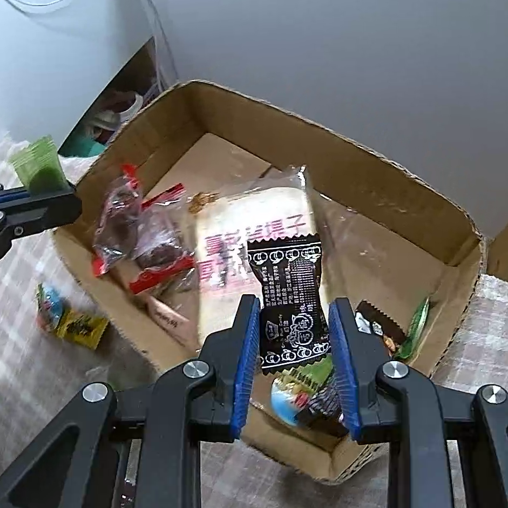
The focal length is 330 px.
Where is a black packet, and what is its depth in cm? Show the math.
Position in the image: (287, 266)
Opposite edges: (283, 238), (296, 366)
Size in the image = √((296 − 283)² + (366 − 238)²) = 129 px
Actual size ≈ 4.8 cm
Distance from the camera = focal length × actual size ÷ size in the image = 330 × 4.8 ÷ 129 = 12.3 cm
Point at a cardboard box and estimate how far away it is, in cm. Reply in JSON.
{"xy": [404, 242], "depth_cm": 22.8}
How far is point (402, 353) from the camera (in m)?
0.182
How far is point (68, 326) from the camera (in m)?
0.217
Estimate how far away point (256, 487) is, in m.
0.168
